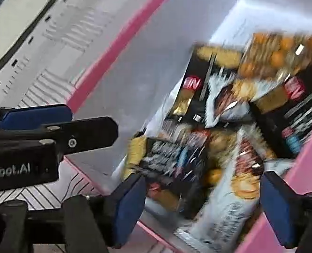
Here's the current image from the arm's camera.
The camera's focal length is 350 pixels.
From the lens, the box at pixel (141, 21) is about 0.329 m away.
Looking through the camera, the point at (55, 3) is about 0.649 m away.
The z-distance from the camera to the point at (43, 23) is 0.629 m.
